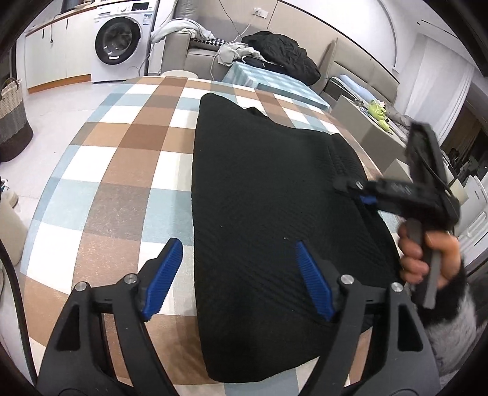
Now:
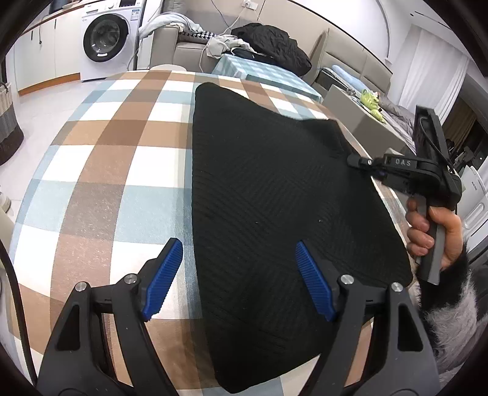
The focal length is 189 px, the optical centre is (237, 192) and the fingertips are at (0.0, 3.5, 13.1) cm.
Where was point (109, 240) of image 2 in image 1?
[137, 241]
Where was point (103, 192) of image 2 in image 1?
[128, 194]
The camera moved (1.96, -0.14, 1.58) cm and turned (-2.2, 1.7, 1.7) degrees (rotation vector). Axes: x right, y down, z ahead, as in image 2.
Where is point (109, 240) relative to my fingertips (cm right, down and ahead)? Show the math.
Same point in image 1: (137, 241)
Lens distortion: too large to triangulate
Estimated depth ≈ 14.6 cm
Right of the camera ≈ -12.2 cm
Down from the camera ≈ 4.6 cm
From the fingertips = (right, down, depth) - fingertips = (-12.2, 4.6, 14.6) - (0.0, 3.5, 13.1) = (-12.2, 1.1, 1.5) cm
Between the fingers? no
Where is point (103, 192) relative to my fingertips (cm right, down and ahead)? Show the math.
Same point in image 1: (128, 194)
Lens distortion: too large to triangulate
Estimated depth ≈ 17.4 cm
Right of the camera ≈ -15.2 cm
Down from the camera ≈ 0.1 cm
From the fingertips = (right, down, depth) - fingertips = (-15.2, 0.1, 17.4) - (0.0, 3.5, 13.1) = (-15.2, -3.4, 4.3) cm
Between the fingers? no
